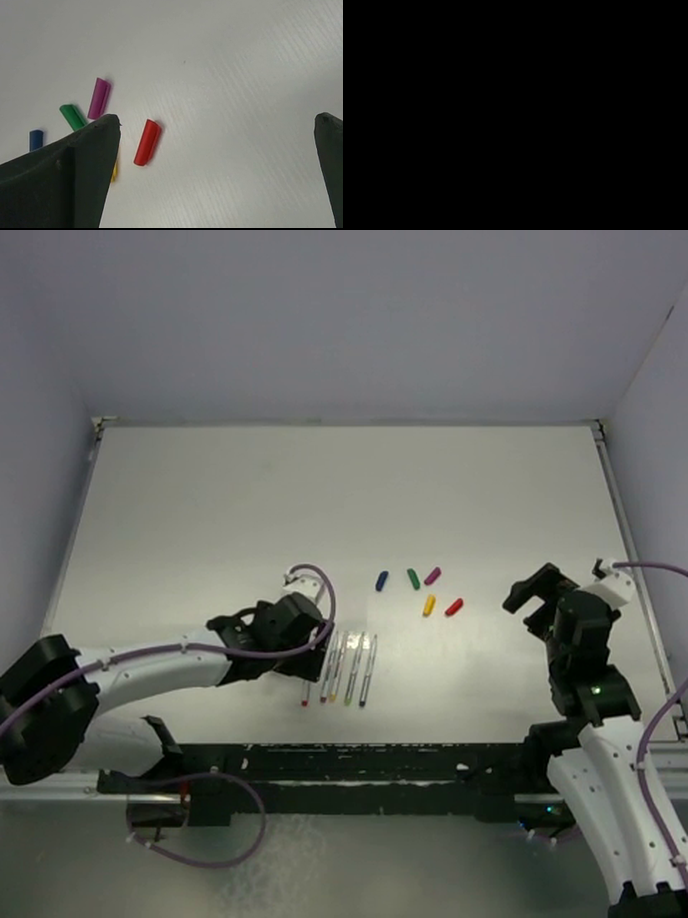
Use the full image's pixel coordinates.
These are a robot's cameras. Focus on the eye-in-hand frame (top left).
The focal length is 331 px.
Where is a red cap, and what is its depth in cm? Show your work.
Position in the image: (146, 142)
Edges: (141, 165), (155, 121)
Apparent span = sqrt((155 - 141)^2 + (165 - 121)^2) = 46 px
True span ≈ 4.1 cm
Distance from the camera = focal length * true span / apparent span = 331 * 4.1 / 46 = 29.5 cm
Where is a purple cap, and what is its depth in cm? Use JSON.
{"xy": [98, 98], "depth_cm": 32.5}
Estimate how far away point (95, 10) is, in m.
0.358
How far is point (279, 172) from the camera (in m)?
0.253
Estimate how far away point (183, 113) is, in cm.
29.4
